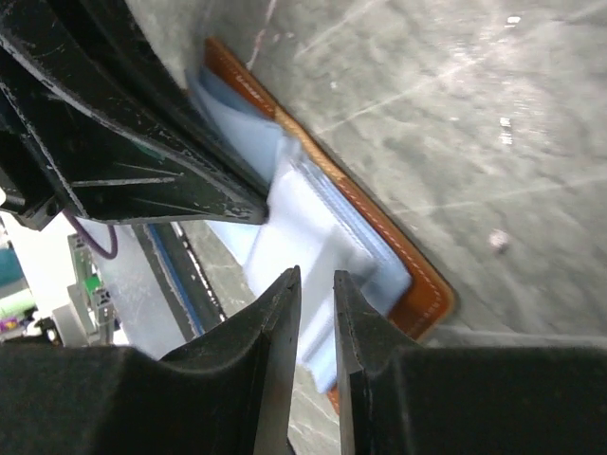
<question>Guess how far the surface at (253, 138) is from the lens.
[A] 18 cm
[B] 33 cm</question>
<answer>[A]</answer>
<question>Depth to the surface at (86, 191), please.
[A] 18 cm
[B] 29 cm</question>
<answer>[A]</answer>
<question>Checking: how far is the surface at (253, 138) from the surface at (400, 306)?
[A] 15 cm
[B] 9 cm</question>
<answer>[B]</answer>
<question>Is the surface at (474, 204) nearer than 6 cm to the camera or not?
[A] No
[B] Yes</question>
<answer>[A]</answer>
<question>Roughly how far is the surface at (474, 204) from the surface at (86, 191) in the actual scene?
[A] 9 cm
[B] 16 cm</question>
<answer>[B]</answer>
